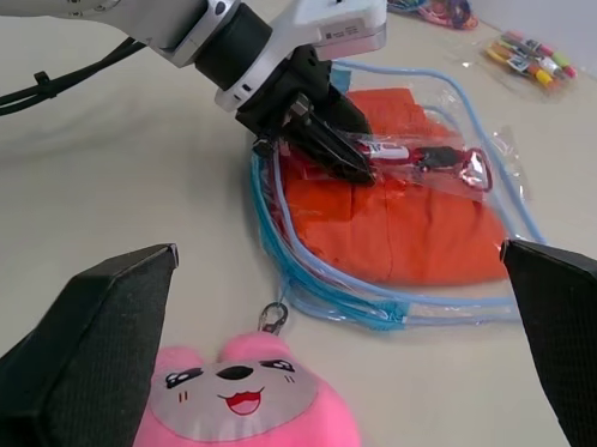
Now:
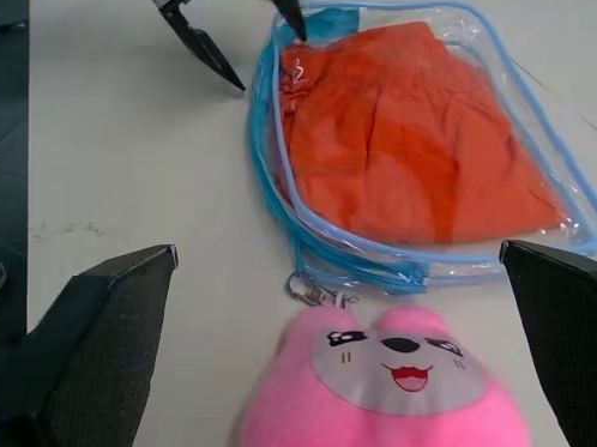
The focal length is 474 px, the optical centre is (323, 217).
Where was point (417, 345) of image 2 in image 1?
[251, 370]
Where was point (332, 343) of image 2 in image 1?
[169, 385]
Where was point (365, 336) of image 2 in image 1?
[201, 371]
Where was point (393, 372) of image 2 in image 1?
[228, 400]
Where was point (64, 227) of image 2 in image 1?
out of view
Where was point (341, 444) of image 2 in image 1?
out of view
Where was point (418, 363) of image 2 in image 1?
[252, 387]
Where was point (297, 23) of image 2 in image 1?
moved
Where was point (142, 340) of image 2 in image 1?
on the gripper
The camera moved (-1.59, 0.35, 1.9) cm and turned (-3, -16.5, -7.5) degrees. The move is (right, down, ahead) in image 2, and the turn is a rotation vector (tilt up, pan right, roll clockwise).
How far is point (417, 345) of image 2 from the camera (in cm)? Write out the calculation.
In image 1: (251, 370)
Lens distortion: small
Corrected for the turn = (251, 370) rotated by (3, 16.5, 7.5) degrees = (371, 340)
Disparity in x = 371 - 417 = -46 px
Pixels from centre = 371 - 323 = 48 px
Depth = (focal length * move right - pixels from centre * move ahead) / disparity = (474 * (-1.59) - 48 * 1.9) / (-46) = (-753.66 - 91.2) / (-46) = -844.86 / (-46) = 18.4 cm
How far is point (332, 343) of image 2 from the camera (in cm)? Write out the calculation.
In image 1: (169, 385)
Lens distortion: small
Corrected for the turn = (169, 385) rotated by (3, 16.5, 7.5) degrees = (294, 338)
Disparity in x = 294 - 332 = -38 px
Pixels from centre = 294 - 323 = -29 px
Depth = (focal length * move right - pixels from centre * move ahead) / disparity = (474 * (-1.59) - (-29) * 1.9) / (-38) = (-753.66 - (-55.1)) / (-38) = -698.56 / (-38) = 18.4 cm
